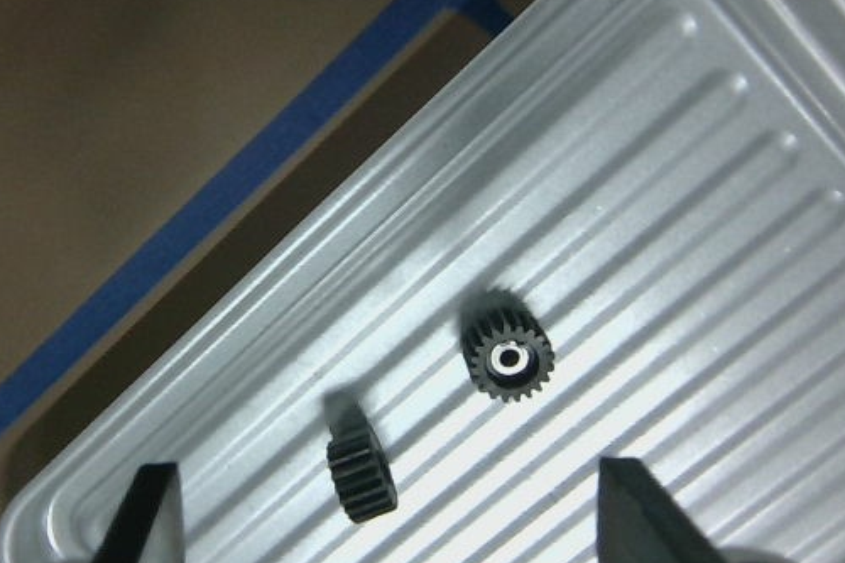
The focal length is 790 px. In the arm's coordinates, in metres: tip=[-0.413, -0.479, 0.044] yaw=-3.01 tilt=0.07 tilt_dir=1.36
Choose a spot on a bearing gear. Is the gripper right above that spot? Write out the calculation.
Bearing gear: at (506, 347)
Spot straight below the gripper: (376, 388)
Gap right in the image ~ 0.032 m
Gap up in the image ~ 0.015 m
Image right, in the arm's axes = (cos(yaw), sin(yaw)) = (cos(-3.01), sin(-3.01)) = (-0.991, -0.131)
Image up, in the arm's axes = (-sin(yaw), cos(yaw)) = (0.131, -0.991)
Move = gap right * image right + gap up * image up = 0.032 * (-0.991, -0.131) + 0.015 * (0.131, -0.991) = (-0.030, -0.019) m
Target = tip + move = (-0.413, -0.479) + (-0.030, -0.019) = (-0.443, -0.498) m
Length of the move = sqrt((-0.030)**2 + (-0.019)**2) = 0.036 m
Lined up (within 0.02 m)? 0.036 >= 0.02, so no
